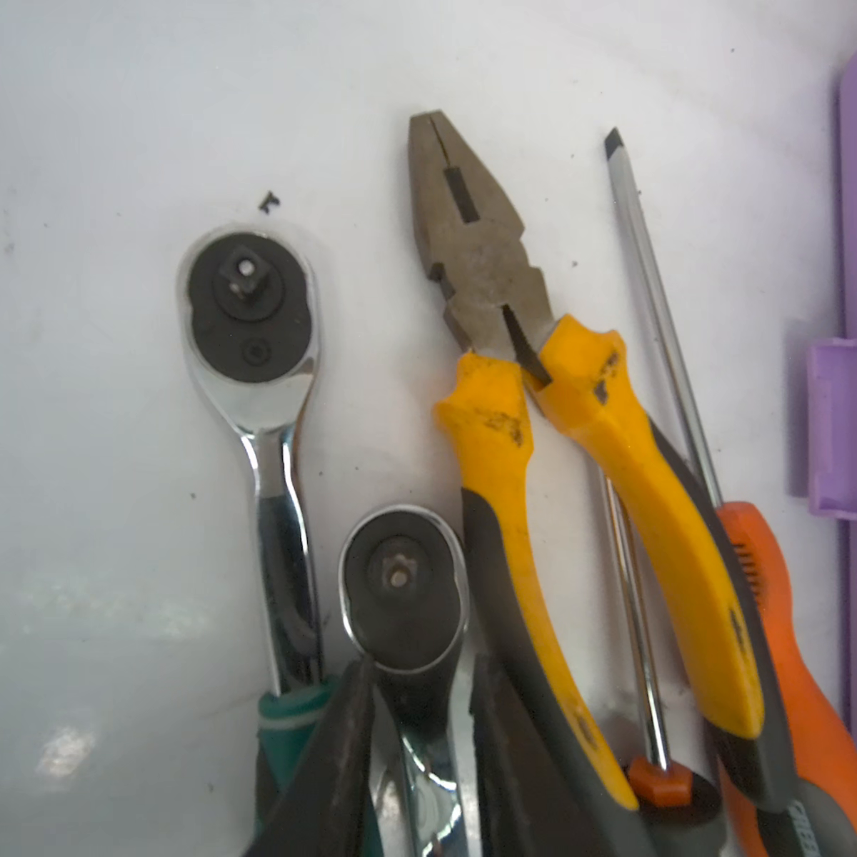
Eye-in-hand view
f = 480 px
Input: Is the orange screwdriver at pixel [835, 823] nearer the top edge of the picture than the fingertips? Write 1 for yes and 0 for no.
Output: 0.
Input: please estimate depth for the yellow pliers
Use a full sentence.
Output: The z-distance from the camera to the yellow pliers is 108 mm.
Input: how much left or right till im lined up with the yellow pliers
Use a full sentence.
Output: Laterally, the yellow pliers lies away from the gripper tips by 24 mm right.
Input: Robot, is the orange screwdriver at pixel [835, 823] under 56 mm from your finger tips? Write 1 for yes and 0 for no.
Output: 0
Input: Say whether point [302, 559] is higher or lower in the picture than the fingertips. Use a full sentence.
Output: Point [302, 559] is higher in the picture.
